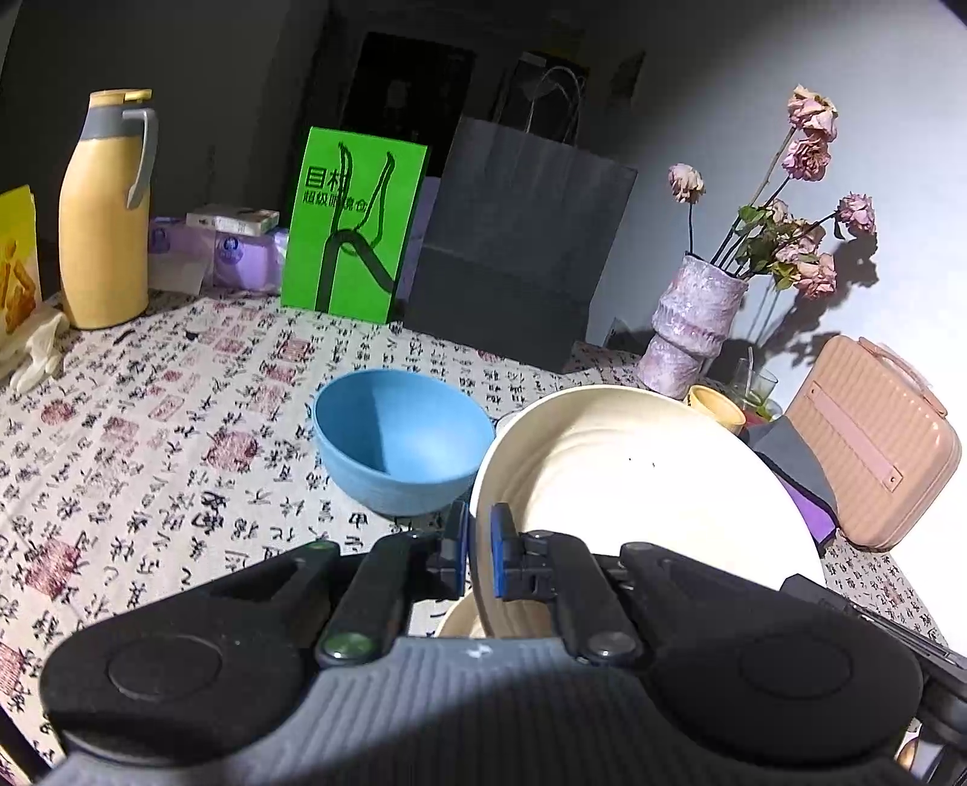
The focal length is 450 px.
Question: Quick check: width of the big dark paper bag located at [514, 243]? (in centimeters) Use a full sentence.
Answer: In reality, the big dark paper bag located at [514, 243] is 25.5 centimeters wide.

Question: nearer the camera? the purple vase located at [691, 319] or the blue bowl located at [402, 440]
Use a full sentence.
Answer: Of the purple vase located at [691, 319] and the blue bowl located at [402, 440], nearest the camera position is the blue bowl.

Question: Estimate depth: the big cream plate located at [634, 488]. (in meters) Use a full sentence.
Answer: The z-distance from the camera to the big cream plate located at [634, 488] is 0.222 meters.

